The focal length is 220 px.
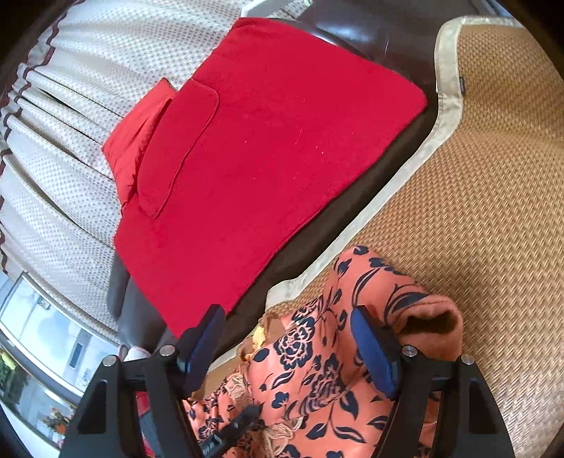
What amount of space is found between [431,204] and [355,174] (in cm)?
16.4

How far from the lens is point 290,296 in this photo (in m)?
0.404

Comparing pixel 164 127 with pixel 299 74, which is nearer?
pixel 299 74

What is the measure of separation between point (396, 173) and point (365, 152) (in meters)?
0.070

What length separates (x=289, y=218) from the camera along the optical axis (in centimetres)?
42.3

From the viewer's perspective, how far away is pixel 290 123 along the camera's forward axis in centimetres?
38.3

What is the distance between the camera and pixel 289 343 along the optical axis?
28.1 centimetres

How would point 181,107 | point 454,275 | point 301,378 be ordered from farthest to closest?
point 181,107 → point 301,378 → point 454,275

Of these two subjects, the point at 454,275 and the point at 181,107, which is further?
the point at 181,107

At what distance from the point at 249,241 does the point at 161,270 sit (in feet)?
1.041

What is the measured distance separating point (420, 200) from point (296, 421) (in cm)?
32.9

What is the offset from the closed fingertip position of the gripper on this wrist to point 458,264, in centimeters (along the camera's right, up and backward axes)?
(17.7, 1.9, -4.4)

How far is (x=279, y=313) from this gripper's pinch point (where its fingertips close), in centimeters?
26.8

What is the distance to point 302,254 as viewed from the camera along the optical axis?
0.445m

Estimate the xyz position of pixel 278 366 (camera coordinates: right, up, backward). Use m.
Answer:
(-0.010, -0.165, -0.271)

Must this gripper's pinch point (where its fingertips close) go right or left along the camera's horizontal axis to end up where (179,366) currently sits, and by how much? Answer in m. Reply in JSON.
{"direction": "left", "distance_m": 0.043}

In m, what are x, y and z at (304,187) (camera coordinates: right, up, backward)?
(0.036, 0.112, -0.401)

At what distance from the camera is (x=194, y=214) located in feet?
1.611

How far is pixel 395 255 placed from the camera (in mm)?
258

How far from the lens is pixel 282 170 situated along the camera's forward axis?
15.97 inches

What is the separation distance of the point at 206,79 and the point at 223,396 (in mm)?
751

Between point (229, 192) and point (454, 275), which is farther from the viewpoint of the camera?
point (229, 192)

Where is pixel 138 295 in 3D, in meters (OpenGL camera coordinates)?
(-0.547, -0.178, -0.666)

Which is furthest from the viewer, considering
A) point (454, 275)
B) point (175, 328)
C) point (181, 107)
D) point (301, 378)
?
point (175, 328)

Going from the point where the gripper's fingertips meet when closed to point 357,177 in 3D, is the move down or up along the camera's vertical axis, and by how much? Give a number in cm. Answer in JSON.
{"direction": "up", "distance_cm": 16.5}

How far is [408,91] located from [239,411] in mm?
706

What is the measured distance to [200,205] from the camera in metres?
0.479
